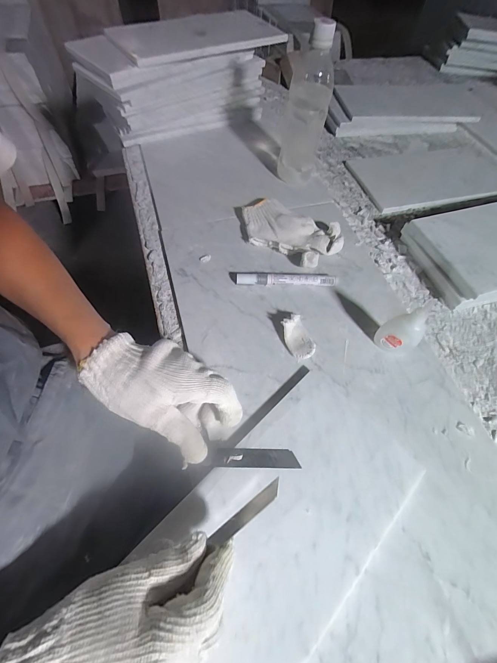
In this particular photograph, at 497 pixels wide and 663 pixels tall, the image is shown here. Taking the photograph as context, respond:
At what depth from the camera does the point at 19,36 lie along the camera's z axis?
1356mm

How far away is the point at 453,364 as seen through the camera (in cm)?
39.1

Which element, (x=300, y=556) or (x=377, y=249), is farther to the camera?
(x=377, y=249)

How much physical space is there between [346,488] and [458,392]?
0.19 metres

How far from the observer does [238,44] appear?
55.6 cm

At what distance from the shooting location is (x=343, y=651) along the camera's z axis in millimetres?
239

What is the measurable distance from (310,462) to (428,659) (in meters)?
0.17

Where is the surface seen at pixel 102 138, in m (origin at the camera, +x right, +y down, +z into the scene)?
(-0.744, -0.984, 1.502)

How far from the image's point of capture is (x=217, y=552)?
8.72 inches

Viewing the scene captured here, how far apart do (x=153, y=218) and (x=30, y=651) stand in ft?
1.62

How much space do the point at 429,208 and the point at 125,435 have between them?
0.63 metres

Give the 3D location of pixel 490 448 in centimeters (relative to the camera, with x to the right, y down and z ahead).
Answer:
(27.4, 13.2, 33.3)

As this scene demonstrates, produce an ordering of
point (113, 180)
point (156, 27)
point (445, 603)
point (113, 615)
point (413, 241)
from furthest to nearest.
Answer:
1. point (113, 180)
2. point (156, 27)
3. point (413, 241)
4. point (445, 603)
5. point (113, 615)

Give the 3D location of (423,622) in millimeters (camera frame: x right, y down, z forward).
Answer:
(150, 249, 252)

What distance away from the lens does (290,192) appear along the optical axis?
0.54 meters

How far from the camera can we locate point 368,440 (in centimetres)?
31.7

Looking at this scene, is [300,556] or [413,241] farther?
[413,241]

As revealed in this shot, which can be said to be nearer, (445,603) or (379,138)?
(445,603)

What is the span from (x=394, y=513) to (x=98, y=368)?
0.30 meters

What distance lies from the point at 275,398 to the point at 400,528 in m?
0.17

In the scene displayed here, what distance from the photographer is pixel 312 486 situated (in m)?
0.29

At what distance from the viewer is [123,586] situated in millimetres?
191

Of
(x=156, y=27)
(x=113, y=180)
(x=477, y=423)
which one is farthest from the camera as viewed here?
(x=113, y=180)
